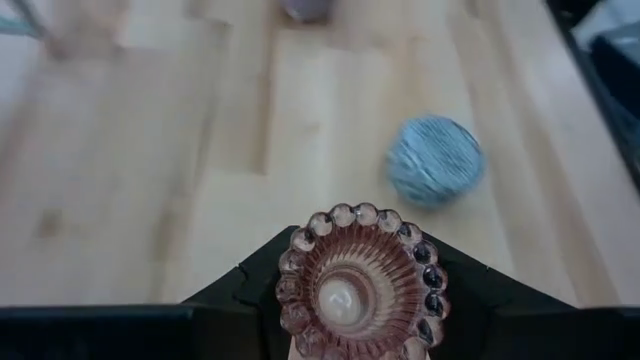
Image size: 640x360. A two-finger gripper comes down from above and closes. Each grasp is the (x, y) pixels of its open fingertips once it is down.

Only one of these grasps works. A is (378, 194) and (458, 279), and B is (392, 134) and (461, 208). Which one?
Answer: B

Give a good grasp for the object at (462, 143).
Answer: [[380, 137], [468, 209]]

